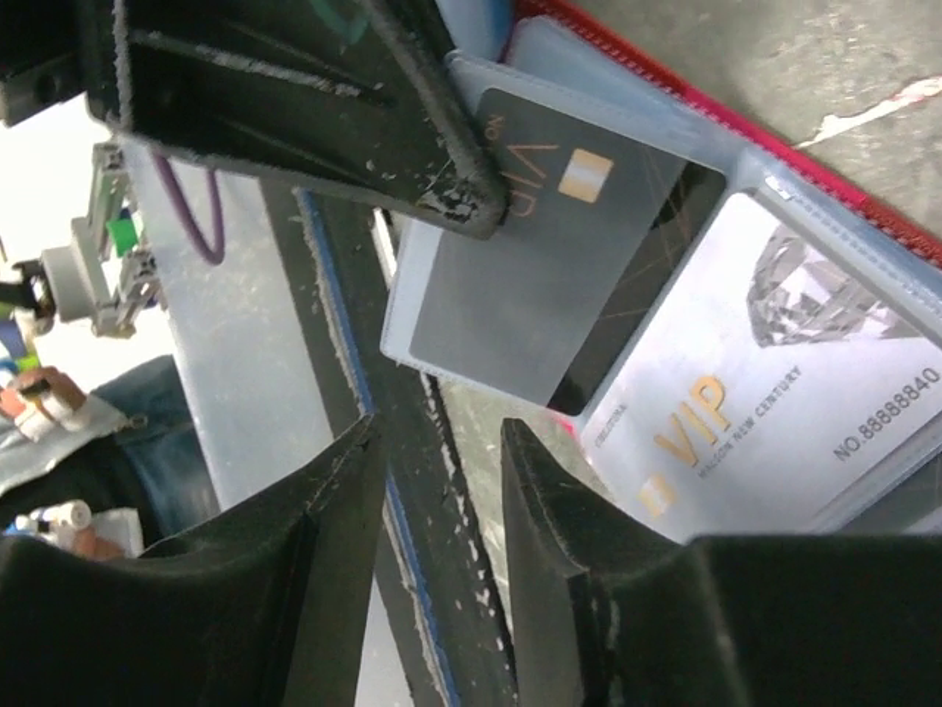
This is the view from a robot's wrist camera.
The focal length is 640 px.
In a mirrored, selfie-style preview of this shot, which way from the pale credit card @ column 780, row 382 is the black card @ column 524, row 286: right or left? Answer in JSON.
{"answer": "right"}
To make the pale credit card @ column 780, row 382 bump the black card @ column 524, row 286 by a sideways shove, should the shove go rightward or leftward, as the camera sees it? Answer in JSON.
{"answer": "leftward"}
